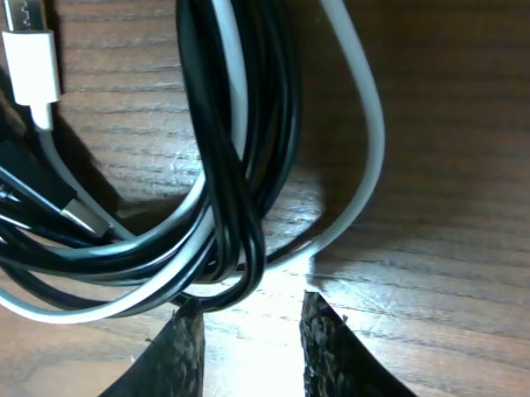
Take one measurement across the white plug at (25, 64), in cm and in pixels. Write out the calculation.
Actual span ≈ 1.3 cm
Endpoints: (7, 67), (56, 59)
Span in the image = √((56 − 7)² + (67 − 59)²) = 50 px
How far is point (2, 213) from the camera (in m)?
0.101
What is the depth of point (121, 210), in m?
0.107
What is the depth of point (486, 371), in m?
0.102
